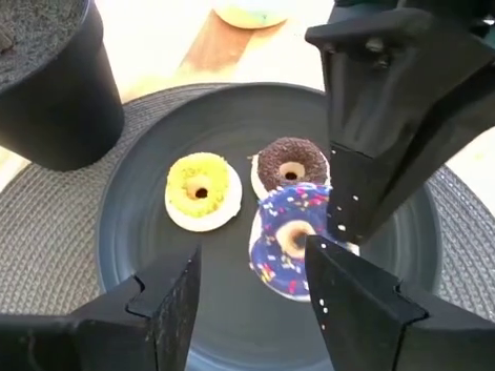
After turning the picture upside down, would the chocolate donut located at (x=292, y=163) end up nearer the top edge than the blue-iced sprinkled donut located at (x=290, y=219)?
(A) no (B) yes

(A)

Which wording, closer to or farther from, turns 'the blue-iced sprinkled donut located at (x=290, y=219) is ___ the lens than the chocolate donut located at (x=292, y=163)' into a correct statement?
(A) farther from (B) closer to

(B)

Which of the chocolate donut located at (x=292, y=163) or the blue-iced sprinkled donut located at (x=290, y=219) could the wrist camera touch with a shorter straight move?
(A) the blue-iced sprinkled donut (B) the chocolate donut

(A)

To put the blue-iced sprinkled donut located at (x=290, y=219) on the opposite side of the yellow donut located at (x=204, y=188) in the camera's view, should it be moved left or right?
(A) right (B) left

(B)

